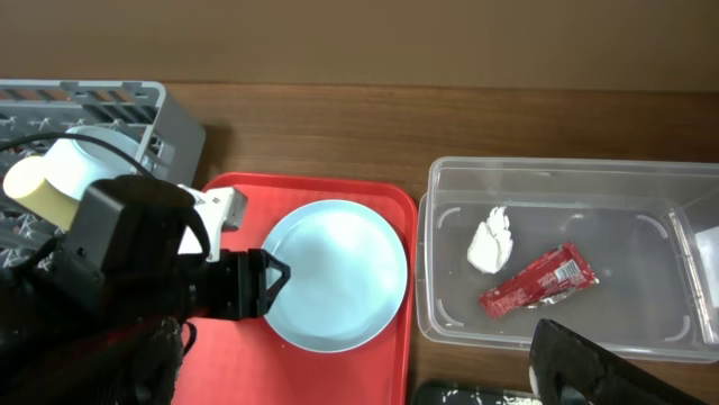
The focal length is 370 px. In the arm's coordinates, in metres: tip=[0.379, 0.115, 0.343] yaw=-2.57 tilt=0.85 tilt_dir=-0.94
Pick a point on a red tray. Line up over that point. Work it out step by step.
Red tray: pixel (245, 369)
Going straight down, the gripper lands at: (377, 357)
Offset right in the picture: about -0.153 m
Offset up in the picture: about -0.014 m
Picture right, in the arm's axes = (cos(yaw), sin(yaw)) = (cos(-2.57), sin(-2.57)) = (-0.841, -0.541)
Picture up, in the arm's axes = (-sin(yaw), cos(yaw)) = (0.541, -0.841)
Move = offset right * picture right + offset up * picture up = -0.153 * (-0.841, -0.541) + (-0.014) * (0.541, -0.841) = (0.121, 0.095) m
New position = tip + move = (0.379, 0.115) + (0.121, 0.095) = (0.500, 0.210) m
Length of the move = sqrt(0.121^2 + 0.095^2) = 0.154 m
Lined up to begin with (within 0.02 m)? 0.154 >= 0.02, so no
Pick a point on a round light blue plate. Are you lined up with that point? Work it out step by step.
Round light blue plate: pixel (338, 245)
Going straight down, the gripper lands at: (377, 357)
Offset right in the picture: about -0.047 m
Offset up in the picture: about 0.132 m
Picture right, in the arm's axes = (cos(yaw), sin(yaw)) = (cos(-2.57), sin(-2.57)) = (-0.841, -0.541)
Picture up, in the arm's axes = (-sin(yaw), cos(yaw)) = (0.541, -0.841)
Move = offset right * picture right + offset up * picture up = -0.047 * (-0.841, -0.541) + 0.132 * (0.541, -0.841) = (0.111, -0.086) m
New position = tip + move = (0.379, 0.115) + (0.111, -0.086) = (0.490, 0.029) m
Length of the move = sqrt(0.111^2 + (-0.086)^2) = 0.140 m
Lined up (within 0.02 m)? 0.140 >= 0.02, so no
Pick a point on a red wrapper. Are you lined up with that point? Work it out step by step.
Red wrapper: pixel (560, 271)
Going straight down, the gripper lands at: (377, 357)
Offset right in the picture: about 0.210 m
Offset up in the picture: about 0.091 m
Picture right, in the arm's axes = (cos(yaw), sin(yaw)) = (cos(-2.57), sin(-2.57)) = (-0.841, -0.541)
Picture up, in the arm's axes = (-sin(yaw), cos(yaw)) = (0.541, -0.841)
Move = offset right * picture right + offset up * picture up = 0.210 * (-0.841, -0.541) + 0.091 * (0.541, -0.841) = (-0.127, -0.190) m
New position = tip + move = (0.379, 0.115) + (-0.127, -0.190) = (0.252, -0.075) m
Length of the move = sqrt((-0.127)^2 + (-0.190)^2) = 0.229 m
Lined up (within 0.02 m)? 0.229 >= 0.02, so no
